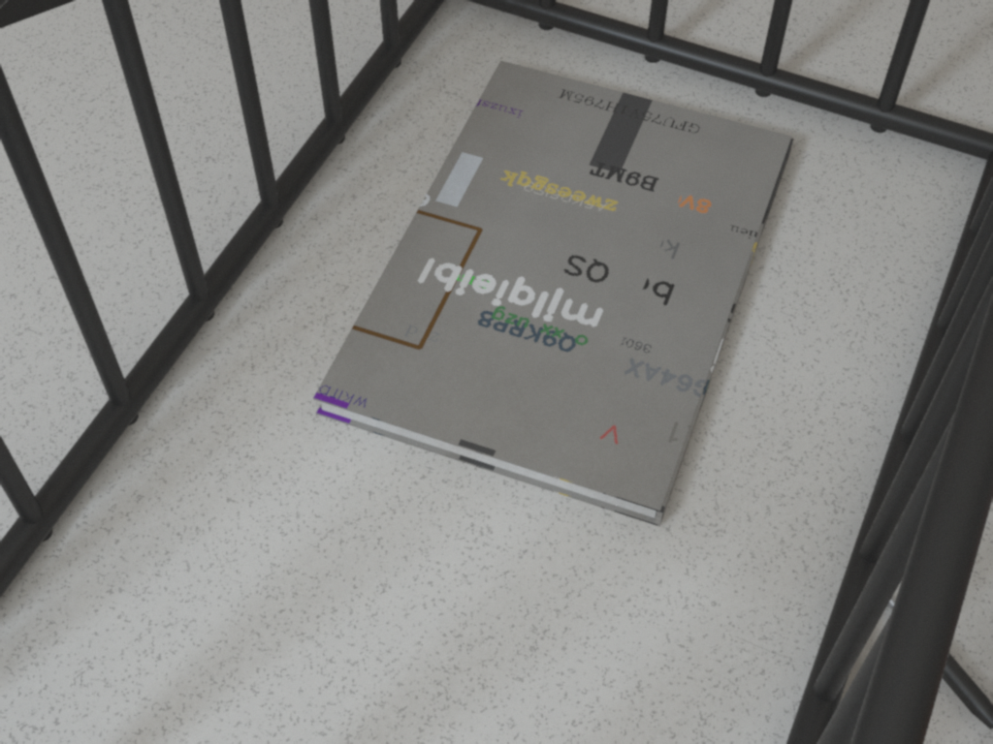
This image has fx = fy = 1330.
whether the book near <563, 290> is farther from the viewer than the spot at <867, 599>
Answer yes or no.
Yes.
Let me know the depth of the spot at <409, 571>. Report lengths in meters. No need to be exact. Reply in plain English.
The camera is separated from the spot at <409, 571> by 0.43 meters.
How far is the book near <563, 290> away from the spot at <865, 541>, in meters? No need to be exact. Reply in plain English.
The vector from the book near <563, 290> to the spot at <865, 541> has a length of 0.14 meters.
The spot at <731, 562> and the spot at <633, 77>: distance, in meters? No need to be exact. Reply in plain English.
The direct distance between the spot at <731, 562> and the spot at <633, 77> works out to 0.23 meters.
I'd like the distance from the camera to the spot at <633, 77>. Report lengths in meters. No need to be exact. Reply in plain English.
Judging by eye, the spot at <633, 77> is 0.56 meters from the camera.
